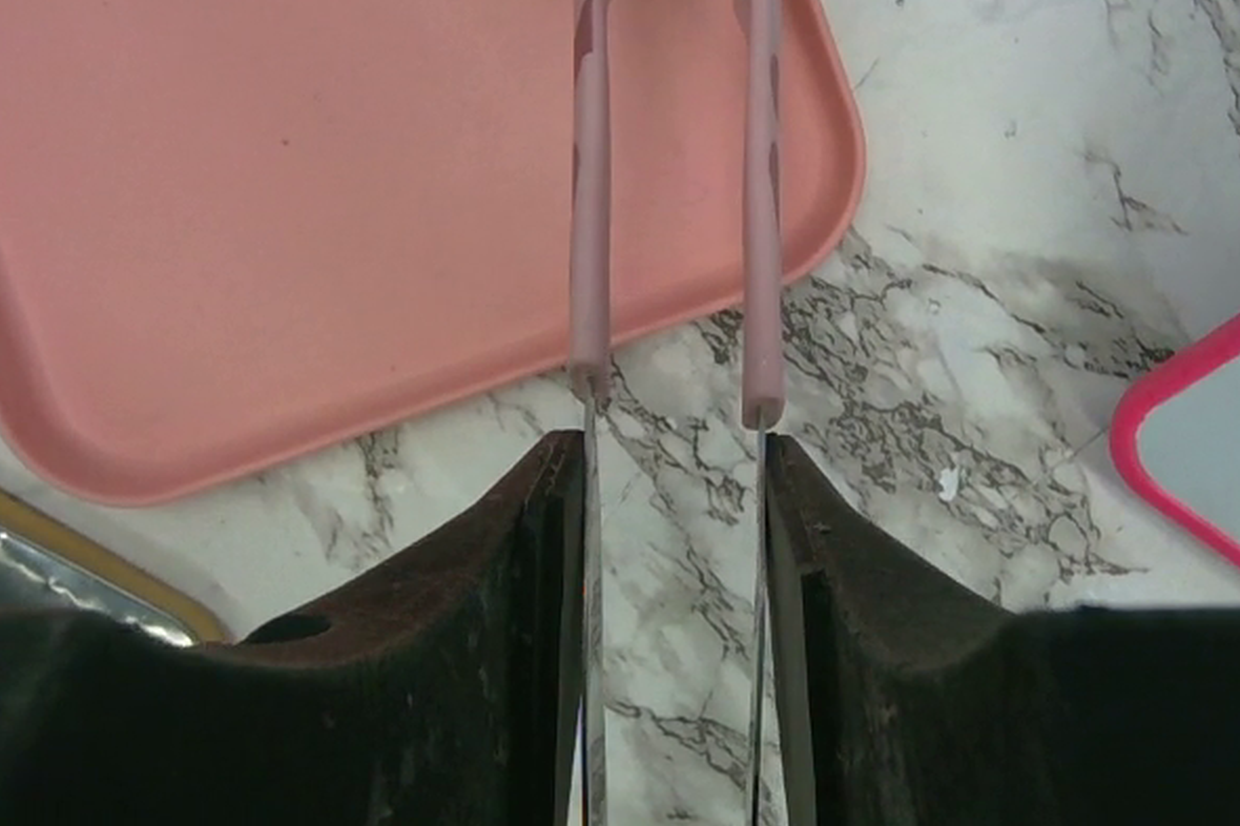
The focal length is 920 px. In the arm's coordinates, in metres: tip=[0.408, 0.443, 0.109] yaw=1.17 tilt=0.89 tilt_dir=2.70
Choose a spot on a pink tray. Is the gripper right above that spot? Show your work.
Pink tray: at (217, 62)
Going straight down, the gripper lands at: (676, 413)
Offset right in the picture: about -0.113 m
Offset up in the picture: about 0.090 m
Picture right, in the arm's axes = (cos(yaw), sin(yaw)) = (cos(1.17), sin(1.17)) = (0.390, 0.921)
Picture up, in the arm's axes = (-sin(yaw), cos(yaw)) = (-0.921, 0.390)
Move = offset right * picture right + offset up * picture up = -0.113 * (0.390, 0.921) + 0.090 * (-0.921, 0.390) = (-0.127, -0.069) m
New position = tip + move = (0.408, 0.443) + (-0.127, -0.069) = (0.281, 0.374) m
Distance to move = sqrt((-0.127)^2 + (-0.069)^2) = 0.145 m
Lined up (within 0.02 m)? 0.145 >= 0.02, so no
